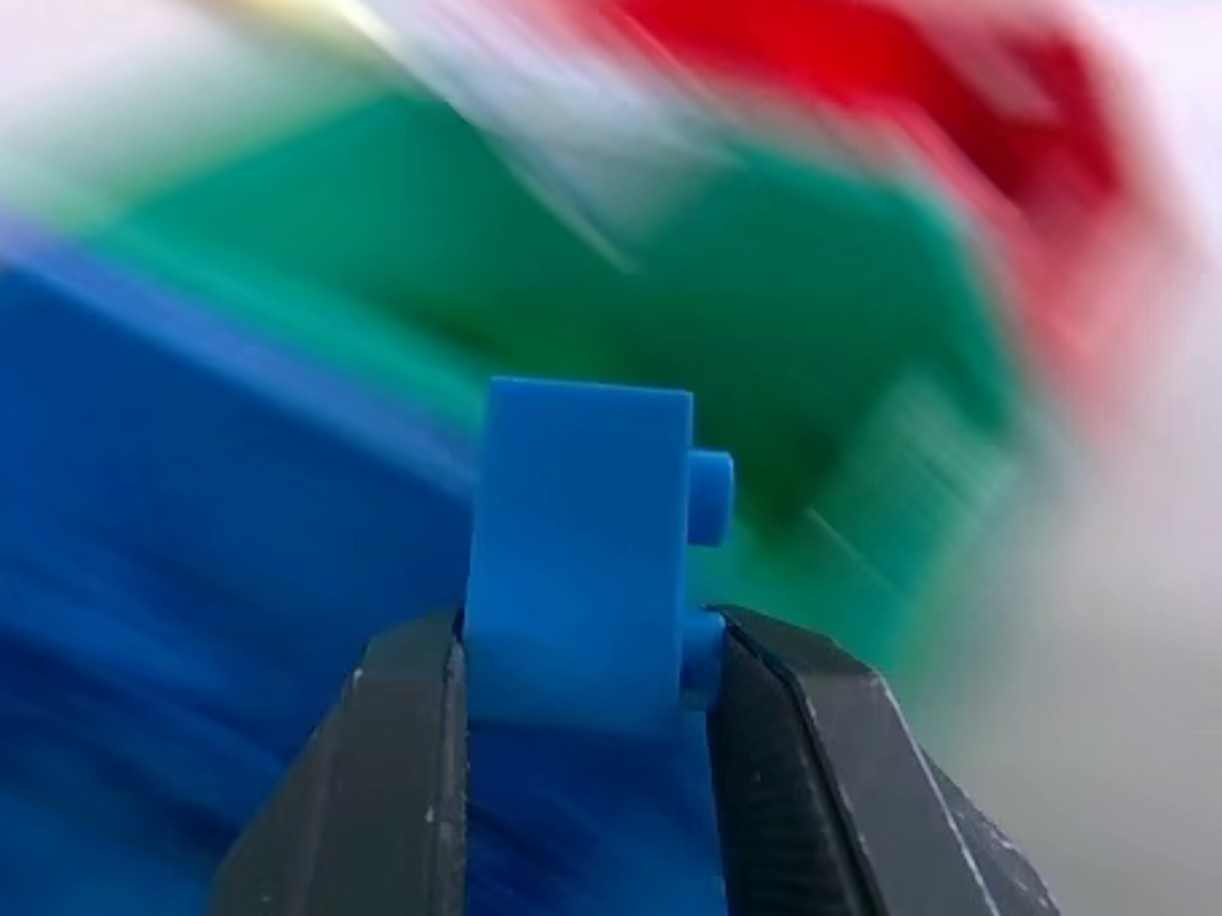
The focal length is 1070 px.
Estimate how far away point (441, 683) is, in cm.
7.7
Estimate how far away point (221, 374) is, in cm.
17.2
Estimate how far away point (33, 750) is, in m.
0.18
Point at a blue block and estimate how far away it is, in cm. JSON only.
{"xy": [581, 552], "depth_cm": 8.9}
